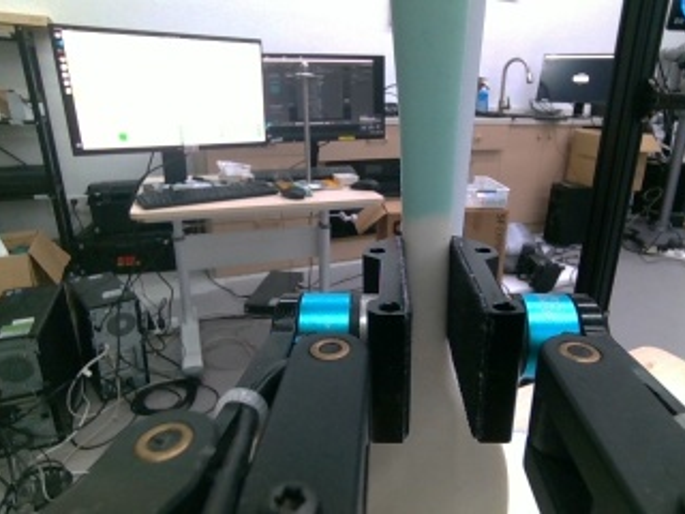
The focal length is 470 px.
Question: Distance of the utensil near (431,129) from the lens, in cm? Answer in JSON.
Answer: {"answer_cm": 8.5}

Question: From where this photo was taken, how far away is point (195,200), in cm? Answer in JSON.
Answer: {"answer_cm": 150.3}

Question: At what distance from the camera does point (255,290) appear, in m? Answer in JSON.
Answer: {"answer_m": 2.406}

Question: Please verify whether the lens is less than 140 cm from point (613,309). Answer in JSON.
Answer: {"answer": false}

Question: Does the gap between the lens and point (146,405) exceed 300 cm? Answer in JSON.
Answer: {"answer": false}

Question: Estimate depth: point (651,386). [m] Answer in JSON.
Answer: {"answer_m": 0.061}

